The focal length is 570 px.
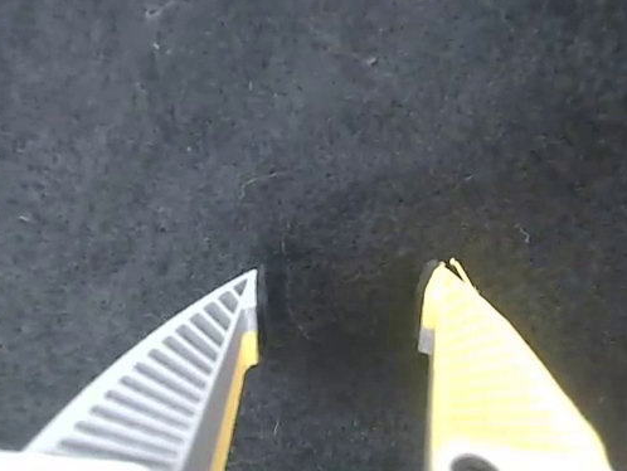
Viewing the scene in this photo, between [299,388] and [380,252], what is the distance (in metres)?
0.038

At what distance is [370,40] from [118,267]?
0.073m

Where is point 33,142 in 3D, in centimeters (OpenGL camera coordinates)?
(-5.9, 1.9, -11.8)

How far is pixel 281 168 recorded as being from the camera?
0.400 ft

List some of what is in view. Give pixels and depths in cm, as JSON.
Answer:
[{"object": "counter", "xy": [285, 57], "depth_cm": 11.5}]

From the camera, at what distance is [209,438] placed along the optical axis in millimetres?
91

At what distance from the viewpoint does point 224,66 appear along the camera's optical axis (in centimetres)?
11.5

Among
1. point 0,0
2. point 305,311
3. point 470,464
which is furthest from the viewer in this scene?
point 305,311

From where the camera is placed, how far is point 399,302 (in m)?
0.133

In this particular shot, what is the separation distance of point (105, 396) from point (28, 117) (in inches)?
2.44

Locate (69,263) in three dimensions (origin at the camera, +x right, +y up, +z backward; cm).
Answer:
(-5.4, -0.6, -12.6)

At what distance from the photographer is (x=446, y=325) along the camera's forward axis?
108 mm

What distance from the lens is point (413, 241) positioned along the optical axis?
0.128 metres

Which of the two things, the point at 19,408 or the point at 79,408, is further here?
the point at 19,408

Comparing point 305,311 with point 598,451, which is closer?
point 598,451

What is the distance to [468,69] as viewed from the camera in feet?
0.385

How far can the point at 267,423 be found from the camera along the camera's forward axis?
14.1cm
